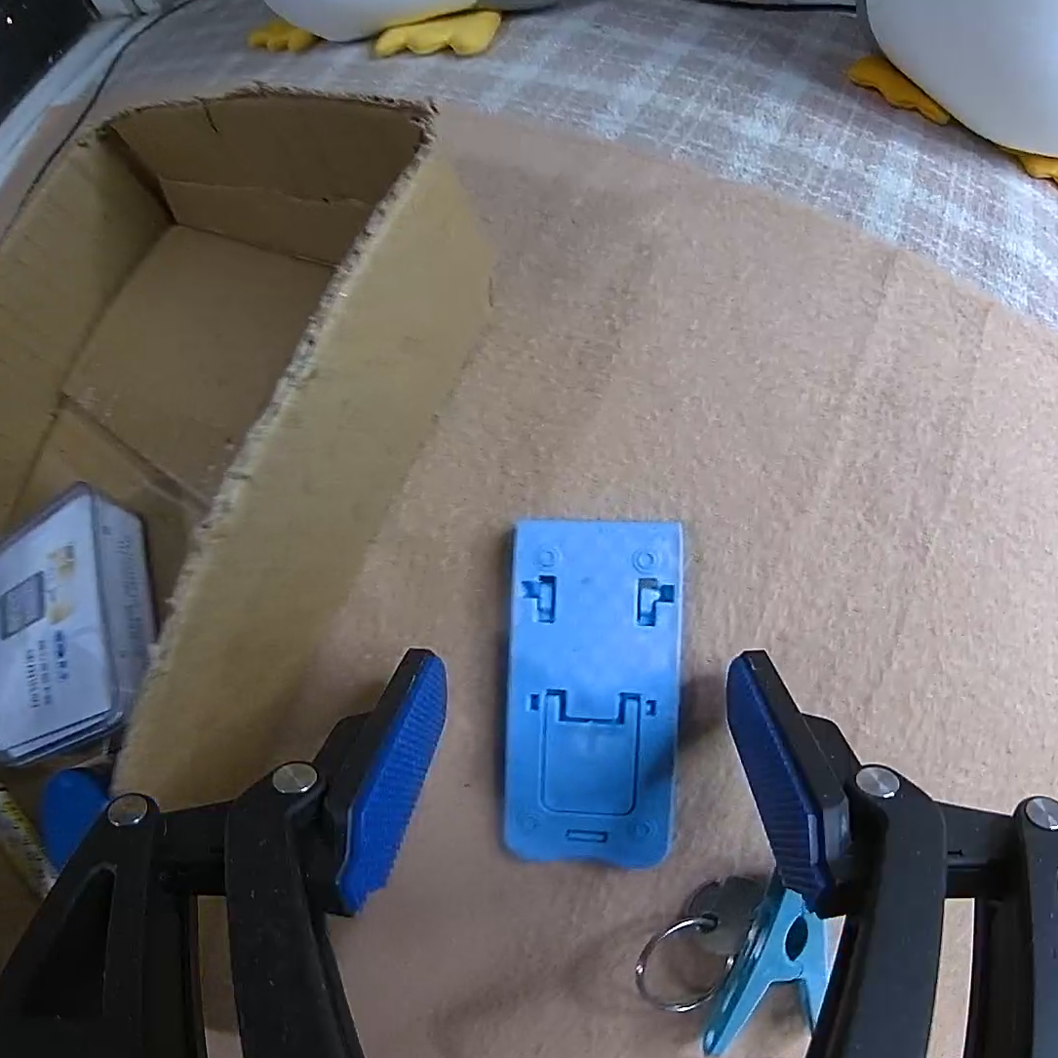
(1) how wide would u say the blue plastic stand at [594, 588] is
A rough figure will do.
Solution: 4 cm.
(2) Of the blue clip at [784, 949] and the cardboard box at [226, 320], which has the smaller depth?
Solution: The blue clip.
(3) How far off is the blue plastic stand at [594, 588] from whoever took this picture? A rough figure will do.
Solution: 13 cm.
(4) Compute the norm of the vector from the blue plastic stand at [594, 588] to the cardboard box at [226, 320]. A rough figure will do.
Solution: 14 cm.
